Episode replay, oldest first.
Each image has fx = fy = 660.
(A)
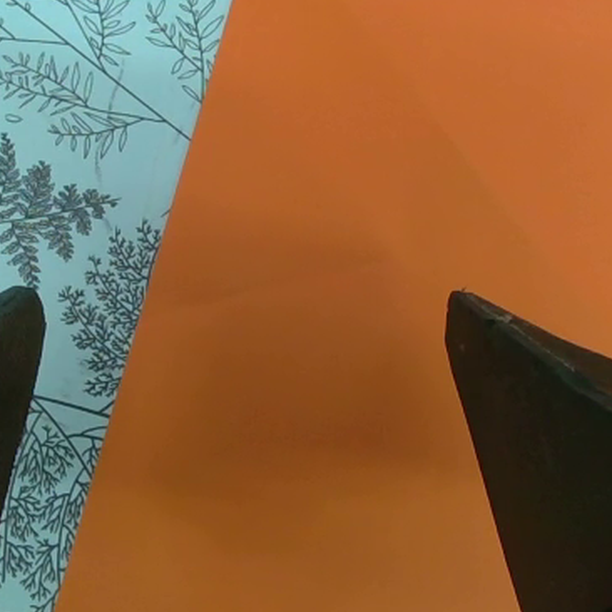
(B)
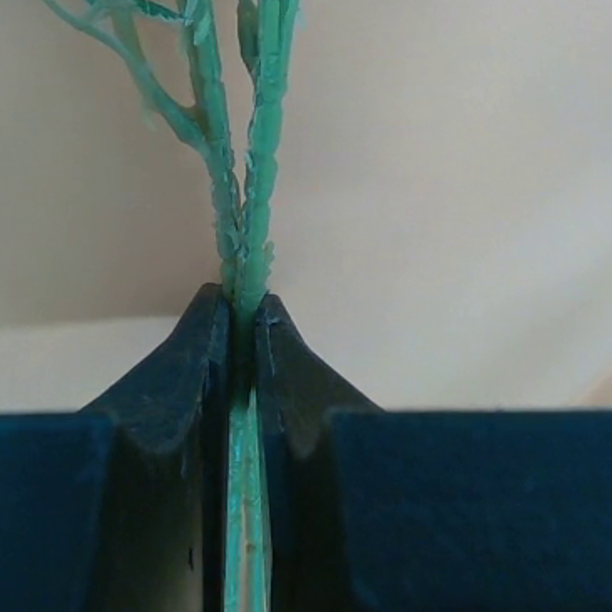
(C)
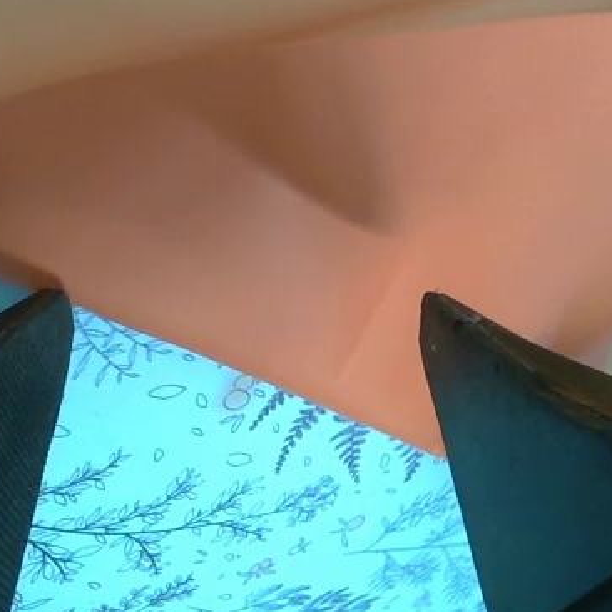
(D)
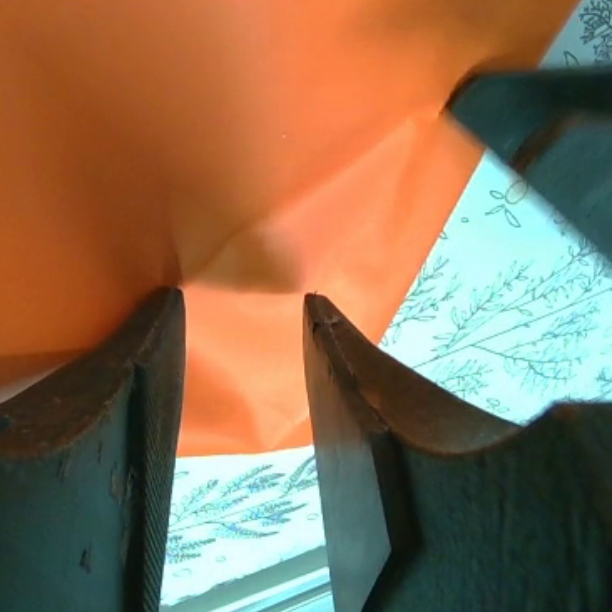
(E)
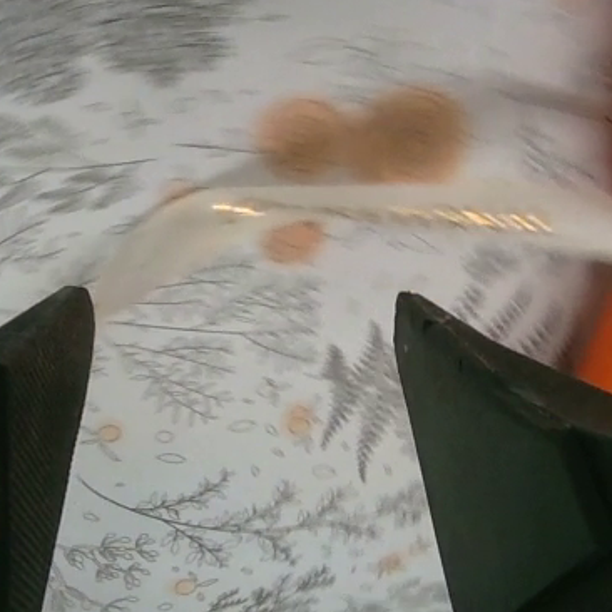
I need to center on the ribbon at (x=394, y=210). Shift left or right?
Right
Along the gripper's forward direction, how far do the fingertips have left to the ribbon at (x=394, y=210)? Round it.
~0.09 meters
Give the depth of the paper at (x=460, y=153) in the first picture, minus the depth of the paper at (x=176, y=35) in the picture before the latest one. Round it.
0.06 meters
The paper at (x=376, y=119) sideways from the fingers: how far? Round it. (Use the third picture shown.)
0.03 meters to the right
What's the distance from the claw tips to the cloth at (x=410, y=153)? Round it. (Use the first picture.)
~0.07 meters
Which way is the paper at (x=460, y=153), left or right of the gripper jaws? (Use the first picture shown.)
Right
